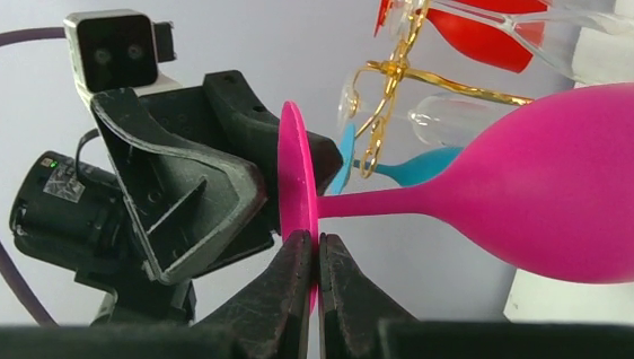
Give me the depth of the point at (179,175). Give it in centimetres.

22

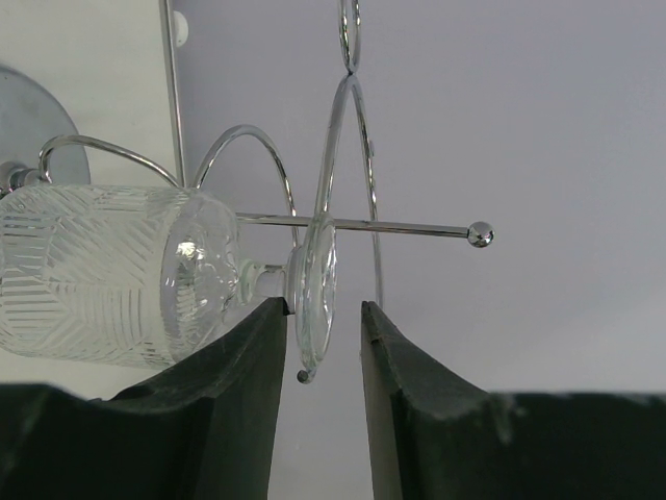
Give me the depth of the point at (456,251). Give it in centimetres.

57

